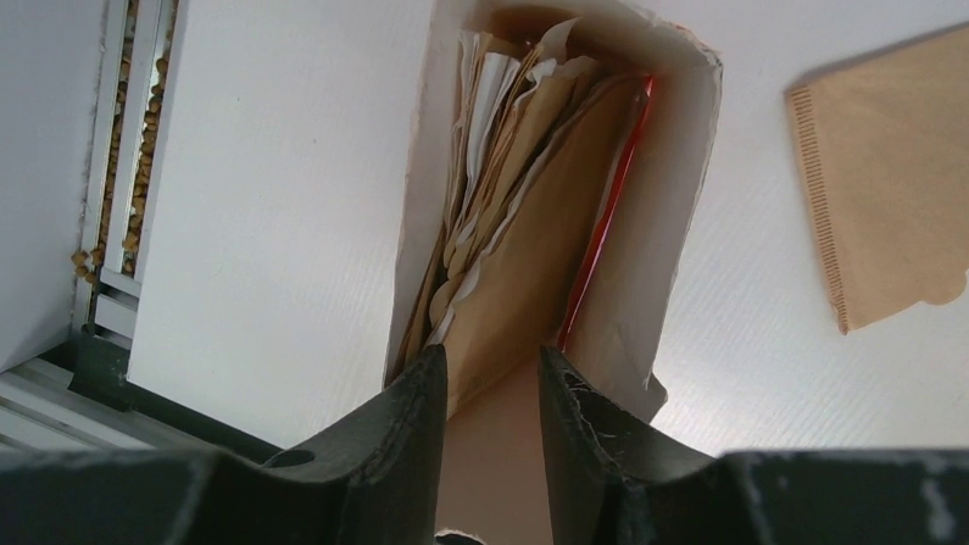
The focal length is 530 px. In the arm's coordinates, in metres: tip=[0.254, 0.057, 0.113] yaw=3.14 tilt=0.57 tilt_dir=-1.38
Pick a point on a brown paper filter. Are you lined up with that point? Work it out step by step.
Brown paper filter: at (902, 120)
Spot straight below the gripper: (509, 297)
Offset right in the image ≈ 0.152 m
Offset up in the image ≈ 0.062 m
Image right, in the arm's axes = (cos(yaw), sin(yaw)) = (cos(3.14), sin(3.14)) = (-1.000, 0.002)
Image up, in the arm's axes = (-sin(yaw), cos(yaw)) = (-0.002, -1.000)
Move = offset right × image right + offset up × image up = 0.152 × (-1.000, 0.002) + 0.062 × (-0.002, -1.000) = (-0.152, -0.062) m
New position = tip + move = (0.254, 0.057) + (-0.152, -0.062) = (0.102, -0.005) m
Distance to move = √((-0.152)² + (-0.062)²) = 0.164 m
Lined up (within 0.02 m)? 0.164 ≥ 0.02, so no
